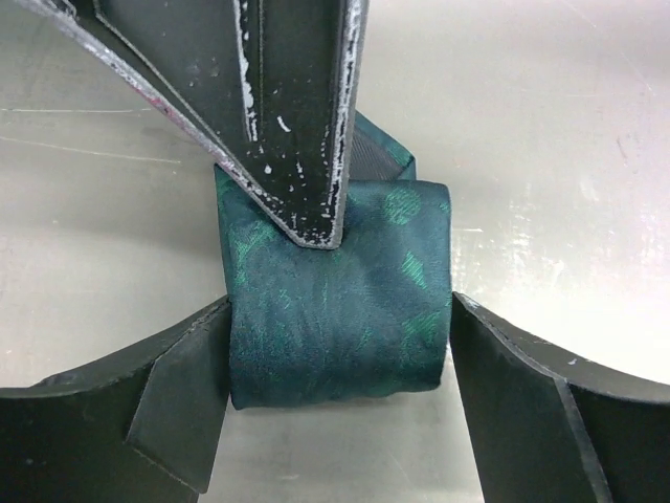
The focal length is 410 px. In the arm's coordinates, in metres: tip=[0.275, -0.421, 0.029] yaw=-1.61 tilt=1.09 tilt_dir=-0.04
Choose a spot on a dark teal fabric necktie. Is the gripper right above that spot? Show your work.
Dark teal fabric necktie: at (348, 322)
Going straight down, the gripper lands at: (343, 304)
Offset right in the image: about 0.001 m
Offset up in the image: about -0.008 m
Image right, in the arm's axes = (cos(yaw), sin(yaw)) = (cos(-1.61), sin(-1.61)) = (-0.039, -0.999)
Image up, in the arm's axes = (-sin(yaw), cos(yaw)) = (0.999, -0.039)
Move = offset right * image right + offset up * image up = 0.001 * (-0.039, -0.999) + (-0.008) * (0.999, -0.039) = (-0.008, -0.001) m
New position = tip + move = (0.275, -0.421) + (-0.008, -0.001) = (0.267, -0.422) m
Length of the move = sqrt((-0.008)^2 + (-0.001)^2) = 0.008 m
Lined up (within 0.02 m)? 0.008 < 0.02, so yes
